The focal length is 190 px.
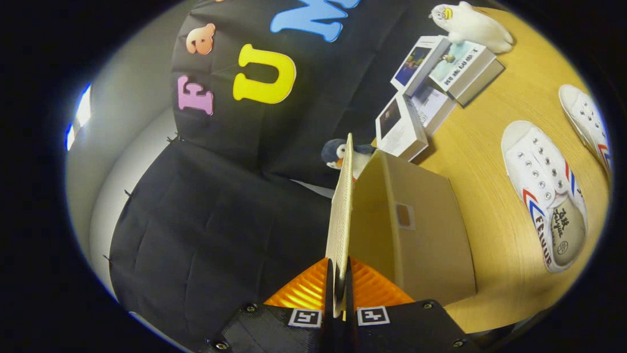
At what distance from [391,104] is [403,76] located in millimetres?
138

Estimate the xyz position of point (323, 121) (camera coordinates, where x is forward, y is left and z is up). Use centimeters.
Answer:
(88.9, -4.4, 31.2)

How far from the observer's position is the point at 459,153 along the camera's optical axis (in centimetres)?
29.6

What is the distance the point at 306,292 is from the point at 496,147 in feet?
1.177

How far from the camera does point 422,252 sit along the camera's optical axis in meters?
0.178

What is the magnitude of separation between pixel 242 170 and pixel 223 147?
8.76 inches

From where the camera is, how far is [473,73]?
0.684ft

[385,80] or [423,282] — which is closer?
[423,282]

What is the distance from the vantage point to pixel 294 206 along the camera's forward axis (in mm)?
1103

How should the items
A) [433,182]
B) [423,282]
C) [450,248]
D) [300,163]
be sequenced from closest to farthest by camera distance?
[423,282] < [450,248] < [433,182] < [300,163]

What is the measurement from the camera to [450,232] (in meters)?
0.213

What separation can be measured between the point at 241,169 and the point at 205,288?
816 mm

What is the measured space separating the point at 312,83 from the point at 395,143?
1.705 ft

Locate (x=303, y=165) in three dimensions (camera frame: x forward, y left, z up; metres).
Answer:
(1.154, 0.061, 0.075)

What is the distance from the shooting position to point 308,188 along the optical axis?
4.074ft

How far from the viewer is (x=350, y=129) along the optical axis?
2.952ft

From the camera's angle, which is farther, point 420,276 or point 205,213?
point 205,213

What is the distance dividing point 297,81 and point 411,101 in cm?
50.3

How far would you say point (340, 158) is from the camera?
0.566 m

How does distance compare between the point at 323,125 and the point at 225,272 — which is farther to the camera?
the point at 323,125

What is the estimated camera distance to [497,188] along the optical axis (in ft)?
0.612

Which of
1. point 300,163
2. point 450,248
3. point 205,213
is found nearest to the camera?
point 450,248

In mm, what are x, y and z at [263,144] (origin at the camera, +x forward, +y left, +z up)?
(1063, 298, 217)
